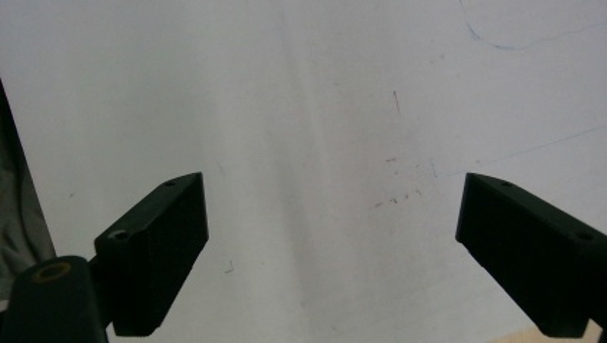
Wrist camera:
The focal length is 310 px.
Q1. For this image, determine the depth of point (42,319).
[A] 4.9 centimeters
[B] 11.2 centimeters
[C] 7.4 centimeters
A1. [A]

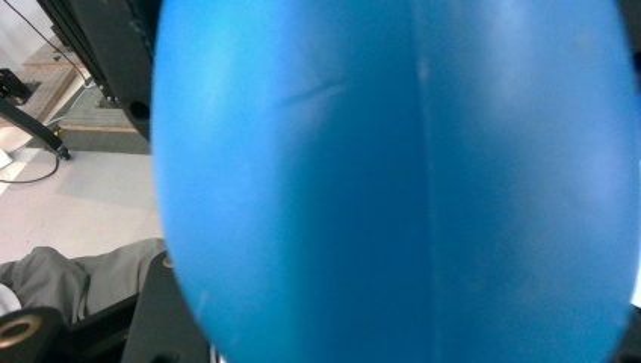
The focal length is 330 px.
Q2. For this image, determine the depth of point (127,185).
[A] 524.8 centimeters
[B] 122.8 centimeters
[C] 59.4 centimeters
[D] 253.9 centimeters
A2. [B]

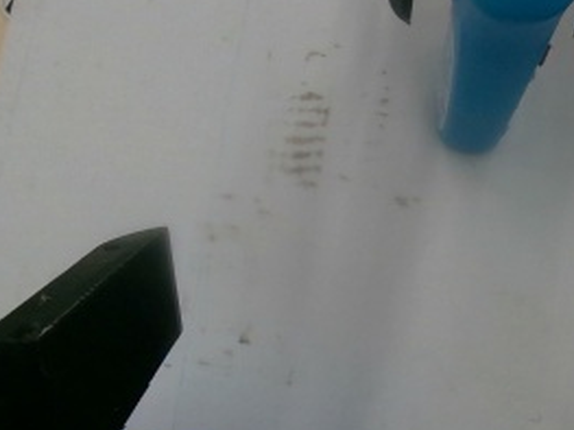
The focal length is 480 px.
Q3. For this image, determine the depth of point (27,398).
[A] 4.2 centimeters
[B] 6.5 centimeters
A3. [B]

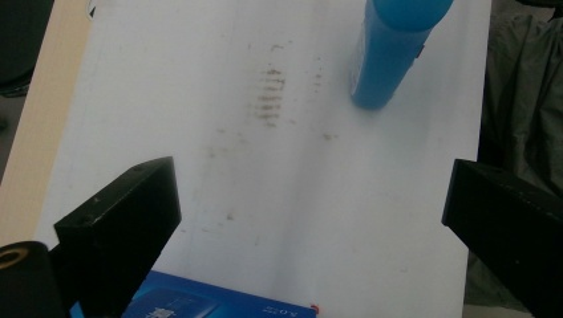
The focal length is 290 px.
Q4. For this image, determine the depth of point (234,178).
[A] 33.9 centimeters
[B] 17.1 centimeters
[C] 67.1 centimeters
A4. [A]

